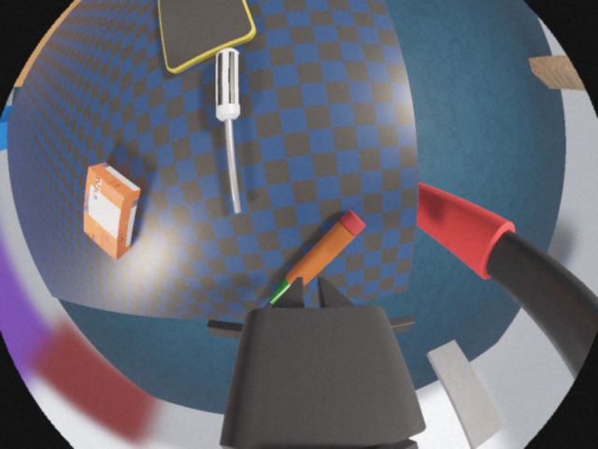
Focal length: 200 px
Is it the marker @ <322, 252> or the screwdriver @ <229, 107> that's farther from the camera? the marker
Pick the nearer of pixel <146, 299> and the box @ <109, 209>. the box @ <109, 209>
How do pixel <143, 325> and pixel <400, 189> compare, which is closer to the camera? pixel <400, 189>
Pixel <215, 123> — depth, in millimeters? 127 mm
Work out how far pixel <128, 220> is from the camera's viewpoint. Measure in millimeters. 140 mm
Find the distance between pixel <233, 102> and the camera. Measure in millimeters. 109 mm
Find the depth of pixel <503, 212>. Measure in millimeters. 1072 mm
